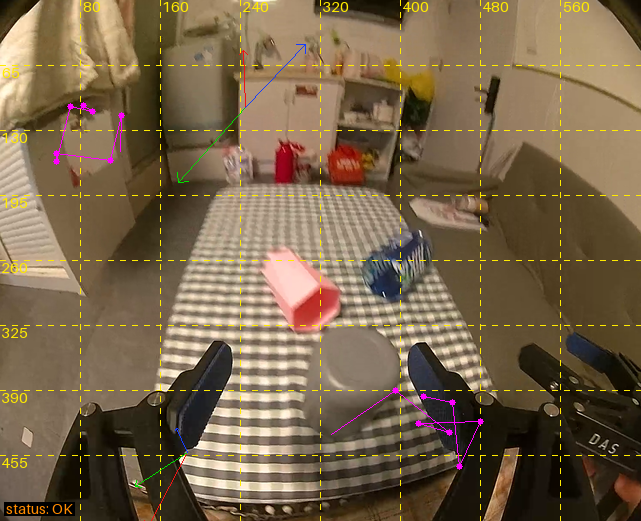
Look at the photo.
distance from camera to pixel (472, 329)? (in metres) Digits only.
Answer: 0.593
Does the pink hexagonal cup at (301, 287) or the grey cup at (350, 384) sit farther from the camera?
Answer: pink hexagonal cup
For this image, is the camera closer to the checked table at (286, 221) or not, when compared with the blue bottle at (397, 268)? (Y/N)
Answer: N
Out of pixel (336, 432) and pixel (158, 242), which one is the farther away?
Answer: pixel (158, 242)
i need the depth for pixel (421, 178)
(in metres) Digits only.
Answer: 1.082
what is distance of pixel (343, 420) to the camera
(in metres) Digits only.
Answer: 0.175
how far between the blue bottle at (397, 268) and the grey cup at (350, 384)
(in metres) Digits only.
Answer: 0.190
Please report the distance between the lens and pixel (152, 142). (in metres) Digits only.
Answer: 1.460
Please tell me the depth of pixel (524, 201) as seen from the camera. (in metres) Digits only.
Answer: 0.869
